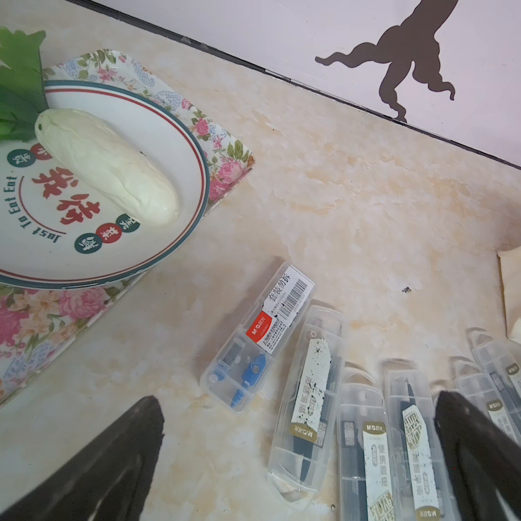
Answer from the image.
Q1. Swiping the white radish away from the gripper: right or left, from the camera's view?
A1. left

Q2. With the picture turned half a revolution, where would the white radish lie relative to the gripper, right or left?
A2. right

